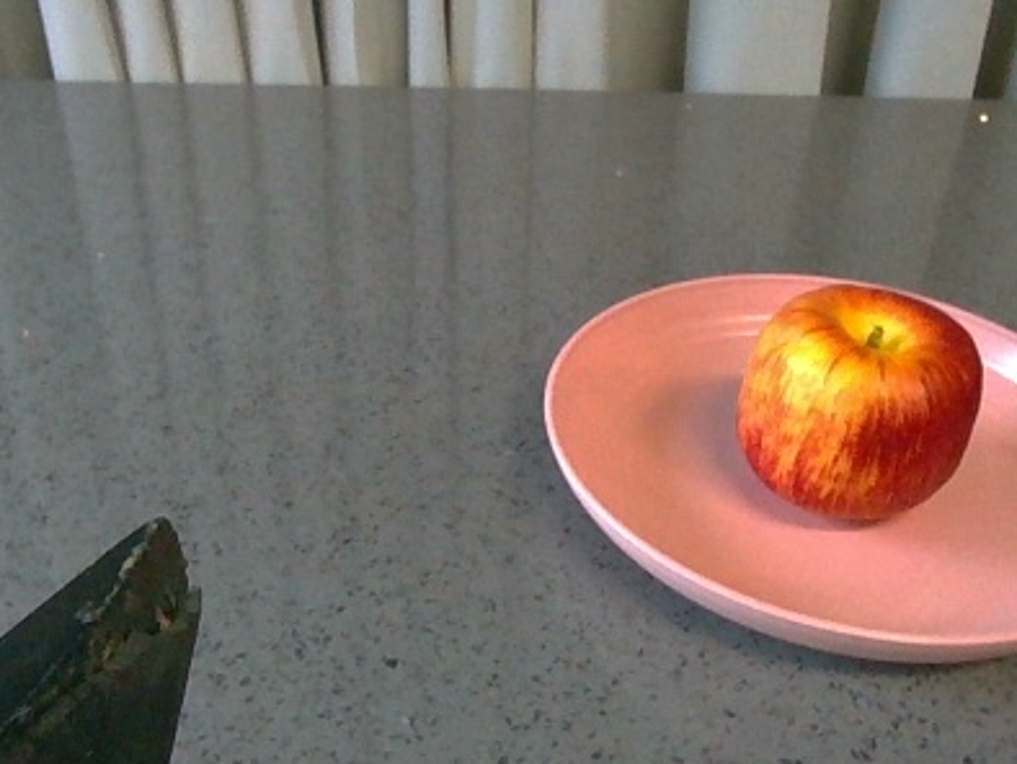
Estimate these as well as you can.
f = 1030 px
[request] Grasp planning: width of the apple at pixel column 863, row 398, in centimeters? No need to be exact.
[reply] Around 7 cm, I'd say.
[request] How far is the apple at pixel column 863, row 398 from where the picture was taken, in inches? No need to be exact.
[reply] 11 in, roughly.
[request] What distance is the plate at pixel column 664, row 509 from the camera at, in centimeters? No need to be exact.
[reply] Roughly 33 cm.
